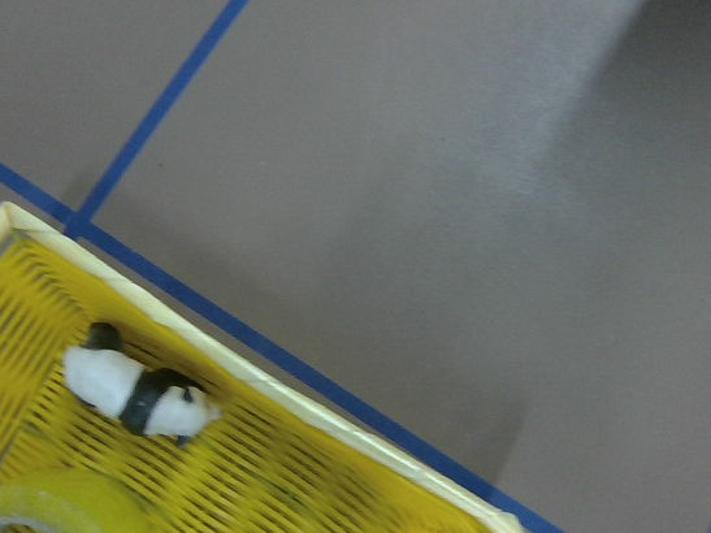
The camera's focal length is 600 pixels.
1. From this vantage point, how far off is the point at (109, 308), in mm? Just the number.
305
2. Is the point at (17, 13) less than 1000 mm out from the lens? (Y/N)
Y.
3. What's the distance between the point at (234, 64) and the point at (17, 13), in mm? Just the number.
143
